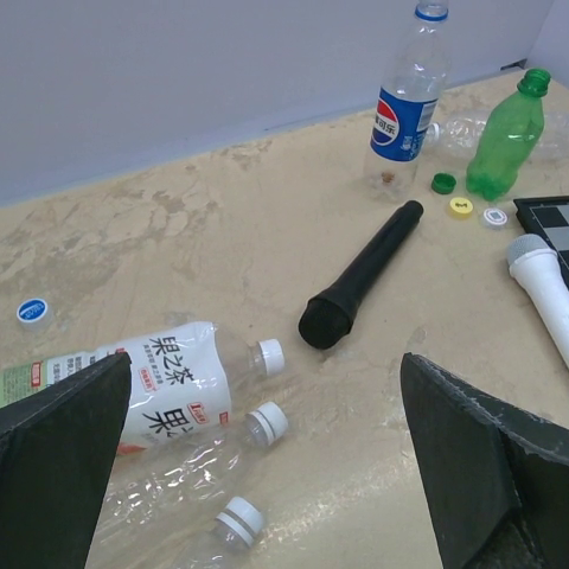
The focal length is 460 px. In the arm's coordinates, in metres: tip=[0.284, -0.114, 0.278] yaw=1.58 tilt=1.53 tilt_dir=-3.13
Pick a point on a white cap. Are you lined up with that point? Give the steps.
White cap: pixel (238, 516)
Where the gripper would land if it went straight down: (270, 538)
Gap right in the image ≈ -0.021 m
Gap up in the image ≈ 0.005 m
Image right, in the arm's axes = (cos(yaw), sin(yaw)) = (cos(1.58), sin(1.58)) = (-0.009, 1.000)
Image up, in the arm's axes = (-sin(yaw), cos(yaw)) = (-1.000, -0.009)
Move = gap right × image right + gap up × image up = -0.021 × (-0.009, 1.000) + 0.005 × (-1.000, -0.009) = (-0.005, -0.021) m
Goal = tip + move = (0.284, -0.114) + (-0.005, -0.021) = (0.279, -0.135) m
Distance to move = √((-0.005)² + (-0.021)²) = 0.022 m
Lined up (within 0.02 m)? 0.022 ≥ 0.02, so no
